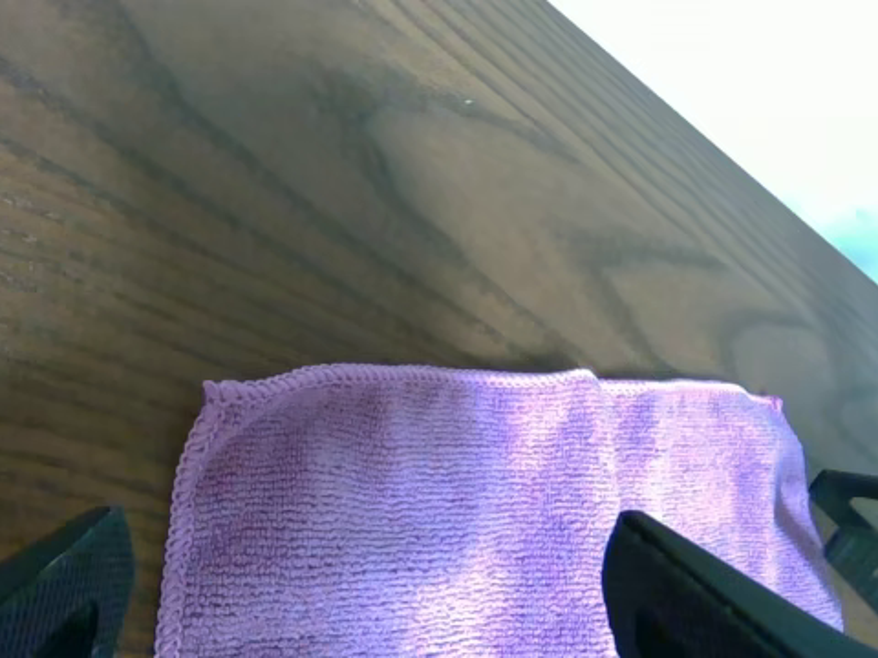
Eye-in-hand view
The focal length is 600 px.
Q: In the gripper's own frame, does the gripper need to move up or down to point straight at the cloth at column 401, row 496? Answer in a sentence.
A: Move the gripper down.
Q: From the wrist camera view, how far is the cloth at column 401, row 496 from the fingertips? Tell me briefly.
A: Estimated at 2.7 in.
